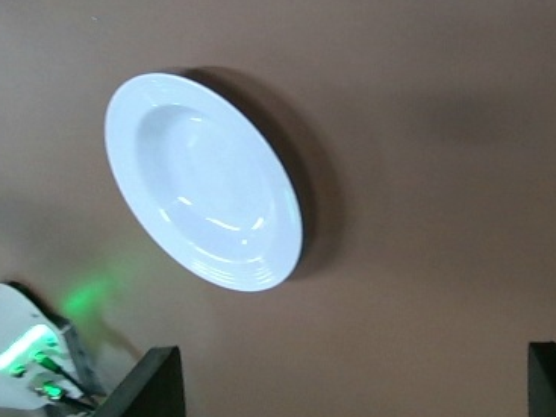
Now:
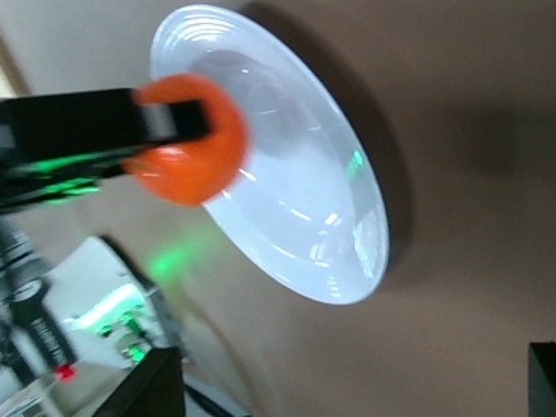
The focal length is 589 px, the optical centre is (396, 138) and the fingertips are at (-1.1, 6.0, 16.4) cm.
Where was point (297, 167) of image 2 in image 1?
[224, 188]
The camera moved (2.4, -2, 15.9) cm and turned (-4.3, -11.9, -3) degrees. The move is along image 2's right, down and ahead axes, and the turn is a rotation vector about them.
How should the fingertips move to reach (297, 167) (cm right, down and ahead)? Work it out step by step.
Match in image 1: (224, 188)
Lens distortion: small
Corrected for the turn = (224, 188) rotated by (4.3, 11.9, 3) degrees = (350, 137)
Shift in x = 350 - 297 = 53 px
Pixels from centre = 350 - 396 = -46 px
Depth = (focal length · move right - pixels from centre · move ahead) / shift = (589 · 2.4 - (-46) · 15.9) / 53 = (1413.6 - (-731.4)) / 53 = 2145 / 53 = 40.5 cm
Right of the camera = (x - centre x) · depth / focal length = (297 - 396) · 40.5 / 589 = -6.8 cm
Down from the camera = (y - centre y) · depth / focal length = (167 - 138) · 40.5 / 589 = 2.0 cm
From the fingertips = (right, down, depth) - fingertips = (-6.8, 2.0, 40.5) - (-1.1, 6.0, 16.4) = (-5.7, -4.0, 24.1) cm
Between the fingers? no
